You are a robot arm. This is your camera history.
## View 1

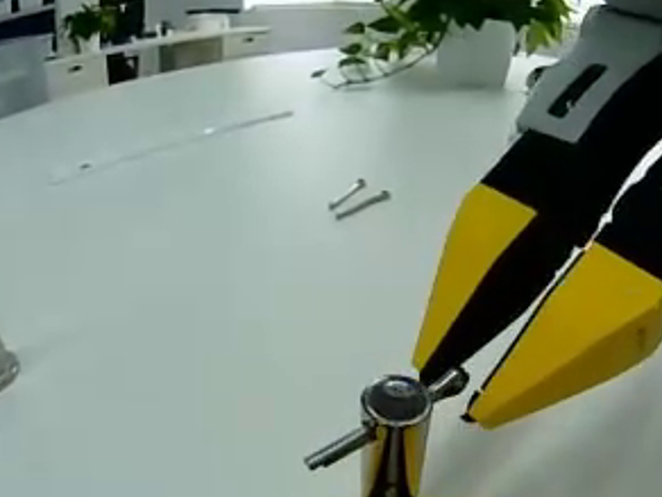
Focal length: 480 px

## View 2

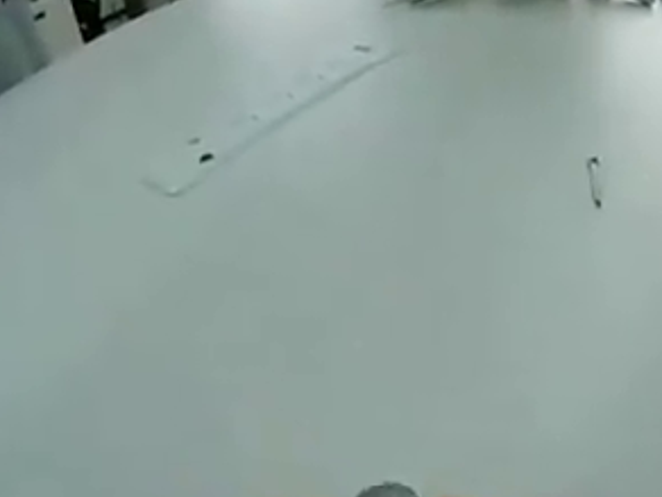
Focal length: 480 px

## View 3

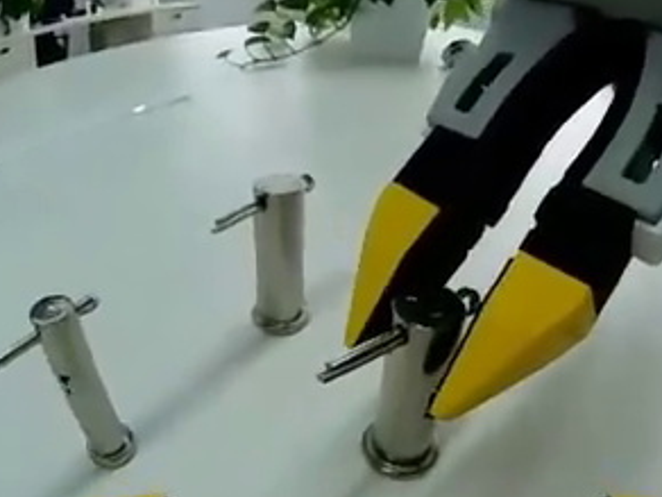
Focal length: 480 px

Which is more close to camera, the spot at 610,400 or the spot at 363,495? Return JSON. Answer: {"value": "spot at 363,495"}
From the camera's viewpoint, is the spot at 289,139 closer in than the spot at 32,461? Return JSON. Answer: {"value": false}
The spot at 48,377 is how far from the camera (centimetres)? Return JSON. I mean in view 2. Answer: {"value_cm": 21.1}
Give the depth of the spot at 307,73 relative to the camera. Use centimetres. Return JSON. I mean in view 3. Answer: {"value_cm": 67.6}
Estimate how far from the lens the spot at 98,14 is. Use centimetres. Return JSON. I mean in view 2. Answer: {"value_cm": 301.8}
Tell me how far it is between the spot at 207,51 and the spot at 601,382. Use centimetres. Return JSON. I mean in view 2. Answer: {"value_cm": 53.7}
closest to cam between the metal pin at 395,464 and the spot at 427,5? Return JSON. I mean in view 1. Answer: {"value": "metal pin at 395,464"}
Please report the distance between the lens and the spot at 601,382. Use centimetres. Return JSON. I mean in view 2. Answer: {"value_cm": 17.3}
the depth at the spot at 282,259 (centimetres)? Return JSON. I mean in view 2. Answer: {"value_cm": 25.0}
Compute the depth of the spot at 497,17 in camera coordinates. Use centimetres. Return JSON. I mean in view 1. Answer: {"value_cm": 69.6}
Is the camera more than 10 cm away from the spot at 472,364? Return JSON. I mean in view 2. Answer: {"value": true}
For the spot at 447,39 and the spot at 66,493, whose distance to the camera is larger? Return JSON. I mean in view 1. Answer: {"value": "spot at 447,39"}
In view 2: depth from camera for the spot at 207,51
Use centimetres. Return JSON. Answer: {"value_cm": 53.5}
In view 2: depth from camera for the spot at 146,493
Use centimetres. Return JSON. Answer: {"value_cm": 16.4}
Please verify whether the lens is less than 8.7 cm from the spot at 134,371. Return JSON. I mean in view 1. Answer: {"value": false}
